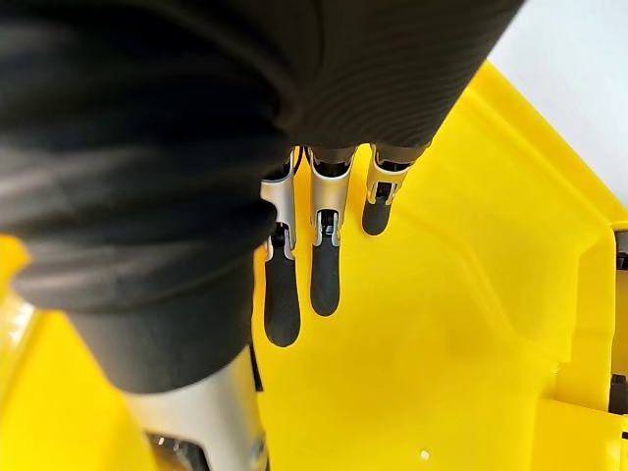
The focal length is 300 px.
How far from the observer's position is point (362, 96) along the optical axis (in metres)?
0.062

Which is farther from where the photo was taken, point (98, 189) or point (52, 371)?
point (52, 371)

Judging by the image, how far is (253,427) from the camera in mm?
73

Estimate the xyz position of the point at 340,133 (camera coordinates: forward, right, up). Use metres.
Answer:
(0.075, 0.009, 0.029)

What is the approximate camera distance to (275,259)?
4.85 inches

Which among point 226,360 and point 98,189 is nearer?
point 98,189

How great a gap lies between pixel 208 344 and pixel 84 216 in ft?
0.104

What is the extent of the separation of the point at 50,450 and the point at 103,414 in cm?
1.9

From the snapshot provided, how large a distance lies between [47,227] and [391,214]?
0.467 feet

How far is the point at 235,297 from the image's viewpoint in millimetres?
61

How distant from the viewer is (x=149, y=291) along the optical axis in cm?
5.0

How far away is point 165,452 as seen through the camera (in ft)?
0.206

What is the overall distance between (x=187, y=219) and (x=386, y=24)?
4.2 cm

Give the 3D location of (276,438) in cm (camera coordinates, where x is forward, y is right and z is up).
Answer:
(12.7, -1.3, -8.2)

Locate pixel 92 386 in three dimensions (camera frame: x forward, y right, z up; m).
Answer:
(0.111, -0.080, -0.052)

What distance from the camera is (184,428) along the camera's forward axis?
0.202 feet

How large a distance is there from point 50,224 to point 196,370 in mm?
36

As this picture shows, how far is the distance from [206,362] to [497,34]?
85mm

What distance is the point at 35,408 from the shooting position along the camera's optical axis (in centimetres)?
10.2

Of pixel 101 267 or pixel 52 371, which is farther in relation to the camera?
pixel 52 371

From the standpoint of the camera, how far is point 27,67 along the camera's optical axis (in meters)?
0.033

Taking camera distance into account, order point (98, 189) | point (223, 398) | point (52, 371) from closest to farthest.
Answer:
point (98, 189) < point (223, 398) < point (52, 371)

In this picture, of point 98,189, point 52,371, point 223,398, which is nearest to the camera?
point 98,189
